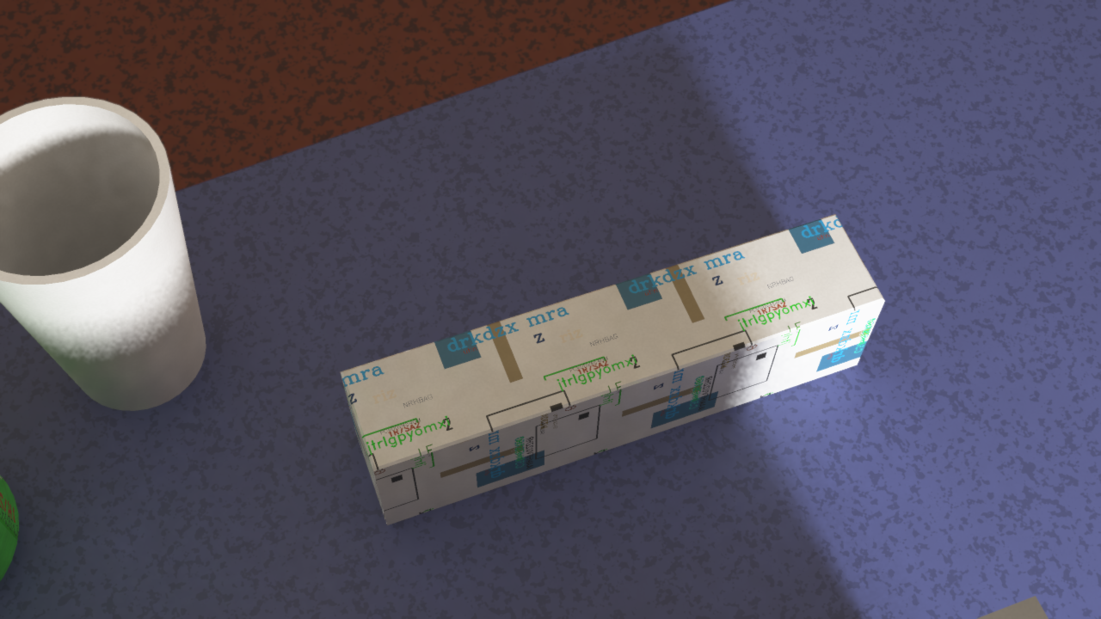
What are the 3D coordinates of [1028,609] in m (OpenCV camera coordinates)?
(0.118, 0.074, 0.343)

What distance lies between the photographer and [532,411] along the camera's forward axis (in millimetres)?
448

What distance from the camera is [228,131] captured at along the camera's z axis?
137.2cm

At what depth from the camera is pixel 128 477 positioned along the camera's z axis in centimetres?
48.7

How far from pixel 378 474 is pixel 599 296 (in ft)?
0.314

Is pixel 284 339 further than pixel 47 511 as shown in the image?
Yes

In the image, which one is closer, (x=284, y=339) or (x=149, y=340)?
(x=149, y=340)

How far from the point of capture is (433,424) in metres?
0.445

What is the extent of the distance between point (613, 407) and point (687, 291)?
0.047 m

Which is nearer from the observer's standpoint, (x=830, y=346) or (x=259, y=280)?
(x=830, y=346)

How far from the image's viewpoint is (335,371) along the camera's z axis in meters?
0.509

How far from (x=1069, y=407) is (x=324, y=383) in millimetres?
270

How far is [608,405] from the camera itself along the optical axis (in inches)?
18.14

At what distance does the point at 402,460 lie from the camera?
0.439 metres

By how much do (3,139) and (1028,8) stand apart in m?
0.419

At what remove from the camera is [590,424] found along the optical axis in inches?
18.45

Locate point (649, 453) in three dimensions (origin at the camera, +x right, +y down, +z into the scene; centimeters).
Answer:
(3.5, 5.1, 49.4)

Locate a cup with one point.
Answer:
[78, 218]
